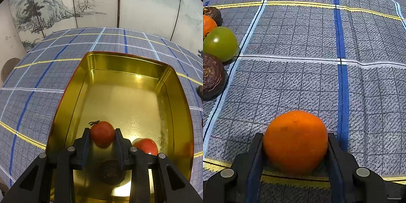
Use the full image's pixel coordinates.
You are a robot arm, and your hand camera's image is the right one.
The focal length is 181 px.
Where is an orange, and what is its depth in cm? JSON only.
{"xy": [295, 141], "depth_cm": 9.4}
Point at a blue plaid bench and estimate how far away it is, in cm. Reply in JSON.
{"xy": [384, 83], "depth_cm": 15.0}
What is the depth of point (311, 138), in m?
0.095
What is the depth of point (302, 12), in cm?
22.0
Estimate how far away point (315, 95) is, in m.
0.148
